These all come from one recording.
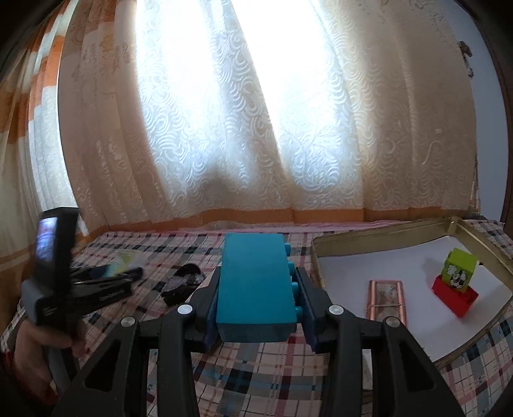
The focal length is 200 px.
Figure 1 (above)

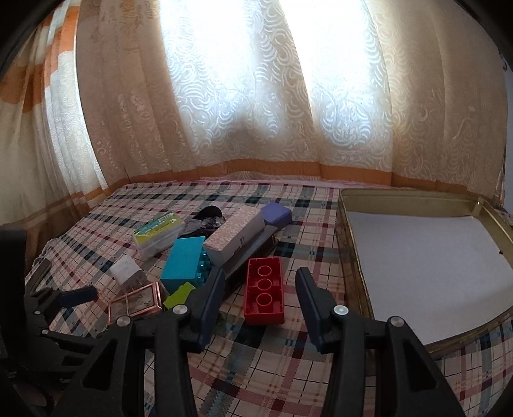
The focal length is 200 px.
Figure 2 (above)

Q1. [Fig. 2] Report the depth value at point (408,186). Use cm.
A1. 30.0

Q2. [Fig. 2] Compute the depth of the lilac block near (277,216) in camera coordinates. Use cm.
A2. 25.3

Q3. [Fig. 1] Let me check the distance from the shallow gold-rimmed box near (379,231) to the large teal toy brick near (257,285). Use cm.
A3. 22.7

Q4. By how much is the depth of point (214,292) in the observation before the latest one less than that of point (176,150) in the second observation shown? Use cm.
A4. 32.8

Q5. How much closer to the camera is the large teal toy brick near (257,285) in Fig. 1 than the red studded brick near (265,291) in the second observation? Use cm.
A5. 6.0

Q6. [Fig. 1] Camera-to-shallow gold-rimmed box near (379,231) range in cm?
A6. 24.4

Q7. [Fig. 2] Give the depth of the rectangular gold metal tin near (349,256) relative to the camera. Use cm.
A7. 15.3

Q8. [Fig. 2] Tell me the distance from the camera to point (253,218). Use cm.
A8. 21.9

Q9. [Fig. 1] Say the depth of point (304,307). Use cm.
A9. 8.6

